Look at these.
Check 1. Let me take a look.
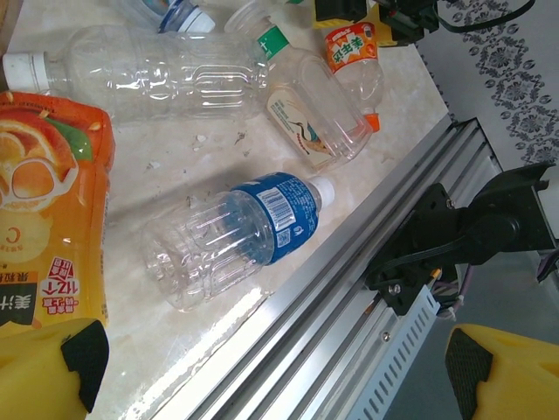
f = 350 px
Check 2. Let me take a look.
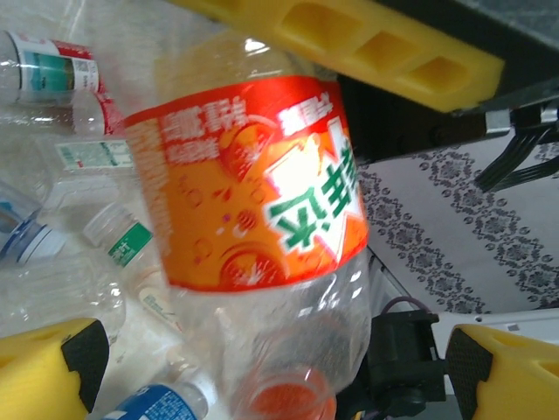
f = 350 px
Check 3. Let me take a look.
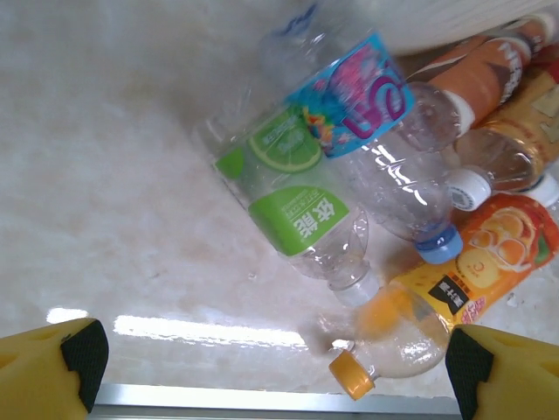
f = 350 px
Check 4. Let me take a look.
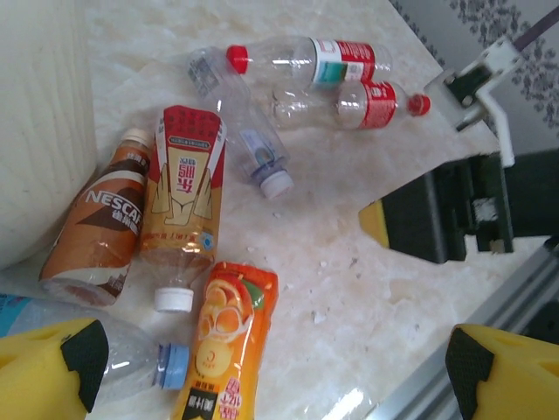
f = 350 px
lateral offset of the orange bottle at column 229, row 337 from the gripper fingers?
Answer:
Roughly 1.4 in to the left for the orange bottle at column 229, row 337.
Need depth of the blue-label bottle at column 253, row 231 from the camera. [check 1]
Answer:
It's roughly 9.7 in from the lens.
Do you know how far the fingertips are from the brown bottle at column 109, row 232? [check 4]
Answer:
approx 8.2 in
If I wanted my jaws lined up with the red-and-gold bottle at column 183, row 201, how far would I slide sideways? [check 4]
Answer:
3.0 in to the left, approximately.
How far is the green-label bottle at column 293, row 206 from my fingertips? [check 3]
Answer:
4.3 in in a straight line.
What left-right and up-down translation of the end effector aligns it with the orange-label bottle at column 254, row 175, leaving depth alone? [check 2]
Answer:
Roughly 0.2 in to the left and 2.0 in up.
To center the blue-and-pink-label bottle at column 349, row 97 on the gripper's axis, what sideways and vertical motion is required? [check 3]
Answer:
Slide 1.6 in to the right and 1.8 in up.
